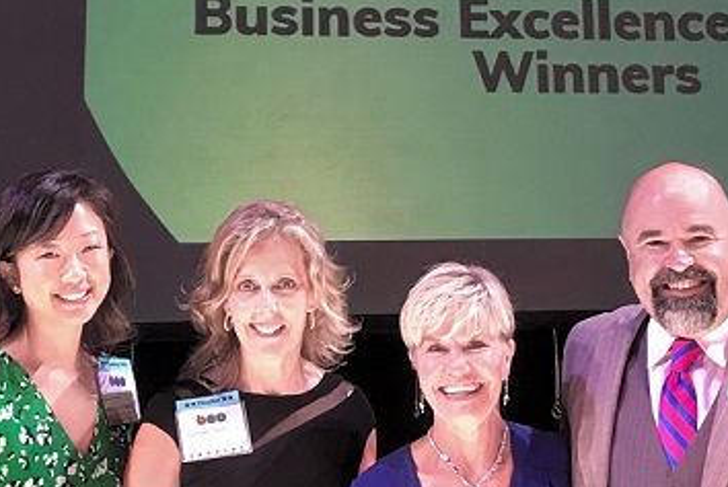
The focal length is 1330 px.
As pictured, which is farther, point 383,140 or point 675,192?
point 383,140

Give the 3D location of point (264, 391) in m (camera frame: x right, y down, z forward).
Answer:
(-0.18, 0.26, 2.37)

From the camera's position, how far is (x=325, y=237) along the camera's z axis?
3220 mm

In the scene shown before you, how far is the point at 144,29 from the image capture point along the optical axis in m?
3.21

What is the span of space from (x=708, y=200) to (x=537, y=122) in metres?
0.96

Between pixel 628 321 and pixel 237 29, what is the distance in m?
1.29

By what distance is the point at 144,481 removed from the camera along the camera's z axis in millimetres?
2278

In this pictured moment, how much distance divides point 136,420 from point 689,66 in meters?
1.78

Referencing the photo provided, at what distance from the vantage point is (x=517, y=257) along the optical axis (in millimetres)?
3269

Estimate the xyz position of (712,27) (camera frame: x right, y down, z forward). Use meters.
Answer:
(0.90, -0.56, 3.41)

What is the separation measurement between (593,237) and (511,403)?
498mm

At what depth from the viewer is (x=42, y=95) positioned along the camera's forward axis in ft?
10.4

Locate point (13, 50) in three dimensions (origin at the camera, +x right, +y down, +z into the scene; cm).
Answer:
(-84, -46, 317)

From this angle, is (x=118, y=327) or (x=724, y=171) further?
(x=724, y=171)

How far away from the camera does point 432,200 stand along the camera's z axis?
3262mm

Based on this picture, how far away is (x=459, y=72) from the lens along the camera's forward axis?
3.31 m

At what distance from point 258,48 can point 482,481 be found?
4.54 feet

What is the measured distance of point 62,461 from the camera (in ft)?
7.35

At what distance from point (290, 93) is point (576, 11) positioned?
77 cm

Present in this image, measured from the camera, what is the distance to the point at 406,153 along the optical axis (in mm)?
3263

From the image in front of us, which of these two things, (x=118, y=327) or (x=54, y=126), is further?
(x=54, y=126)
